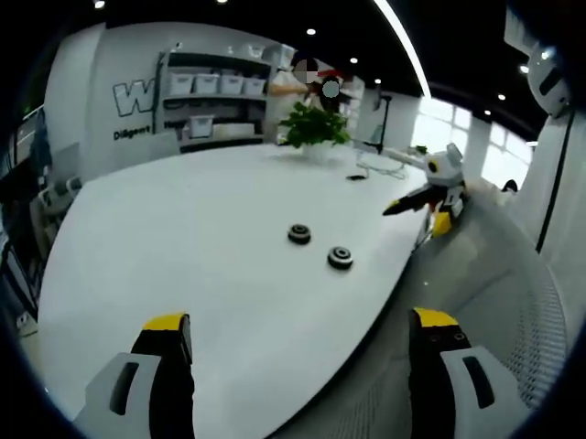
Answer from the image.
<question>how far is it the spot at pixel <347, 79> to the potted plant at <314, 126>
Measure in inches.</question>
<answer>My estimate is 161.7 in.</answer>
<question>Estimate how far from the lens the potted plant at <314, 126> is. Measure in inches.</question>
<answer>Estimated at 32.9 in.</answer>
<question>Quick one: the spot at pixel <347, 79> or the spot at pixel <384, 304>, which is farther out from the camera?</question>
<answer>Farther: the spot at pixel <347, 79></answer>
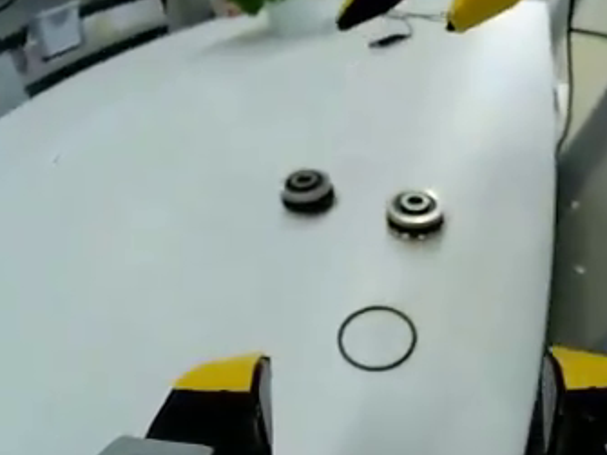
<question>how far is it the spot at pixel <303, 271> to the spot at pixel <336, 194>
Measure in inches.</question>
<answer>My estimate is 3.5 in.</answer>
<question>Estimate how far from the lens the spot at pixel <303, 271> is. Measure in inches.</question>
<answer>Estimated at 10.2 in.</answer>
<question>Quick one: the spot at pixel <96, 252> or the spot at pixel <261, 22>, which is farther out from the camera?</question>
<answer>Farther: the spot at pixel <261, 22></answer>
